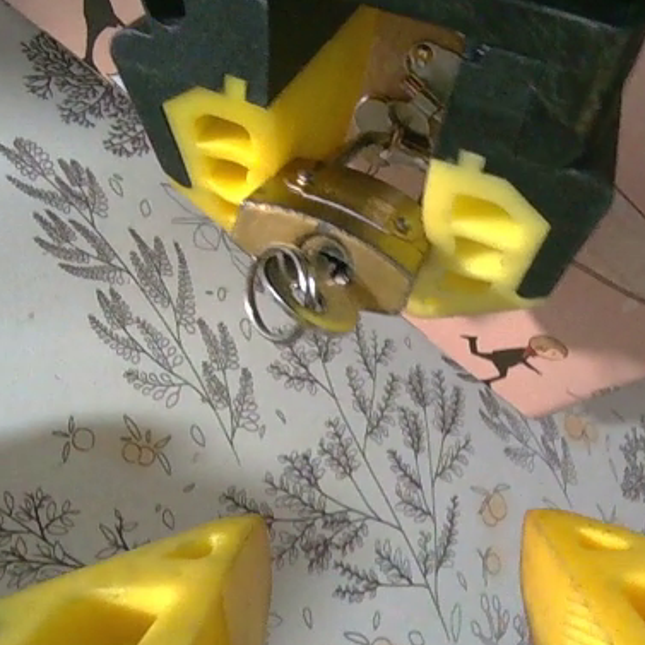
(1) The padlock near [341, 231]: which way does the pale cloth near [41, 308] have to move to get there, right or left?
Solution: right
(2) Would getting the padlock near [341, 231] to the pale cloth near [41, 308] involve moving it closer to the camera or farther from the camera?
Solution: farther
